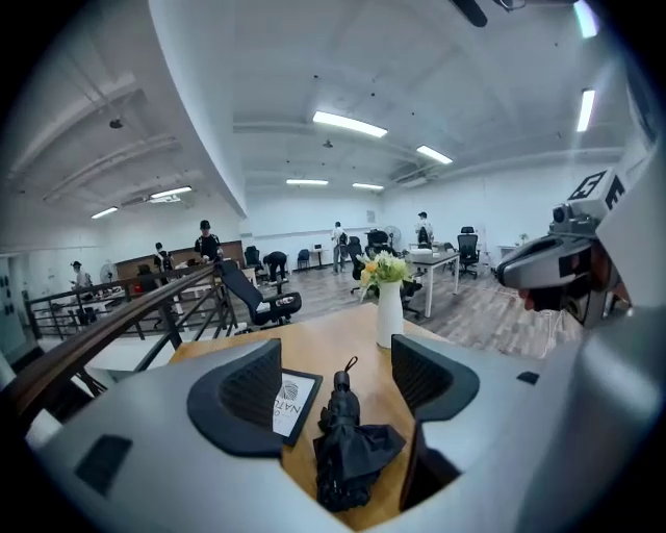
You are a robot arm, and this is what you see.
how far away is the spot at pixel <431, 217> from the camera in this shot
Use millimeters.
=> approx. 4875mm
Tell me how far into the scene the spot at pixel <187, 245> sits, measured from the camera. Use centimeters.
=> approx. 400.0cm
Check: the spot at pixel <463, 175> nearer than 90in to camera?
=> no
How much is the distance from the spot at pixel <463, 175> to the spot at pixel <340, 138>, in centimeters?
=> approx. 382.4cm
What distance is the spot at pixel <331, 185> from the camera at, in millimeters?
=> approx. 5827mm
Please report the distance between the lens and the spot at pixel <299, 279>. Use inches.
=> approx. 183.8in
